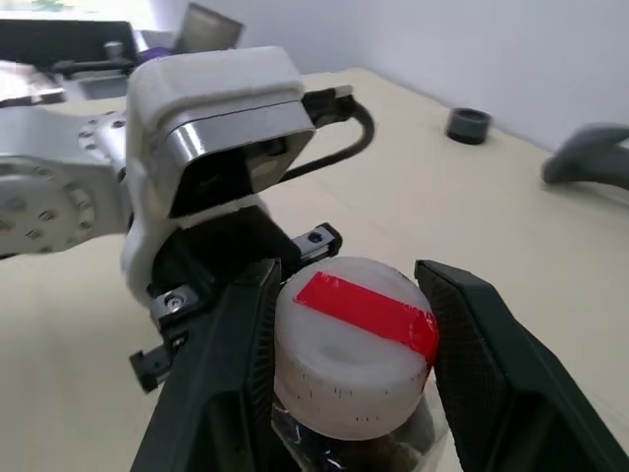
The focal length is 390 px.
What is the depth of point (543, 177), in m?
0.490
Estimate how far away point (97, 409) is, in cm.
22.9
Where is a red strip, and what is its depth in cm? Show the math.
Location: (352, 304)
Edge pixels: (308, 282), (437, 341)
Size in pixels = sqrt((437 - 308)**2 + (341 - 282)**2) = 142 px
True size ~ 3.1 cm
Depth = focal length * true size / size in pixels = 390 * 3.1 / 142 = 8.5 cm
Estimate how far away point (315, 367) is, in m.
0.078
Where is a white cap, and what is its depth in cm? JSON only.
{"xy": [348, 383], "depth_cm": 7.6}
